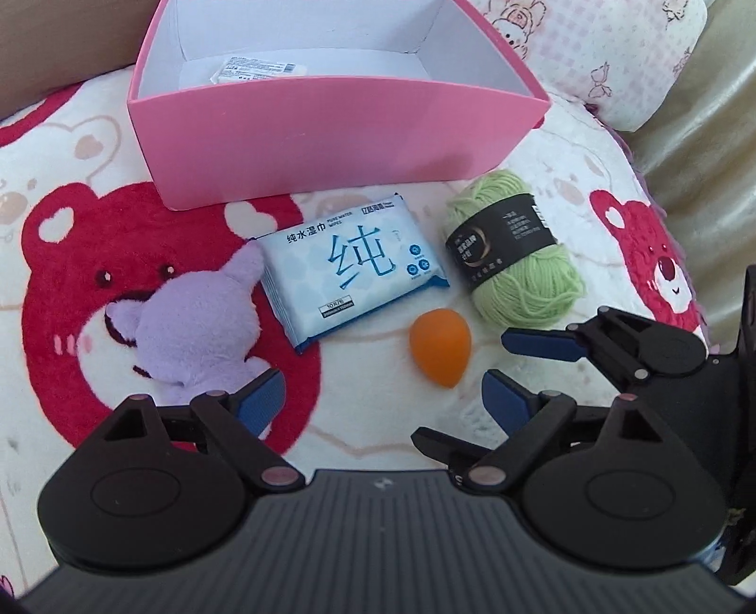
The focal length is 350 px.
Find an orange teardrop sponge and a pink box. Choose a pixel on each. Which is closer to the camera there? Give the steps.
Orange teardrop sponge: pixel (439, 335), depth ≈ 21.4 cm
Pink box: pixel (410, 90), depth ≈ 18.3 cm
Comparison: 18.3 < 21.4
Closer to the camera: pink box
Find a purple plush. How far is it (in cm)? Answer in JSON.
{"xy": [195, 331], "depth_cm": 16.9}
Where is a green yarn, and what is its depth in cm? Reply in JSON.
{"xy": [531, 295], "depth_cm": 21.2}
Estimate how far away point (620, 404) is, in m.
0.081
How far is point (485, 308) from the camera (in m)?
0.236
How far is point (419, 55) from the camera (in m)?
0.360
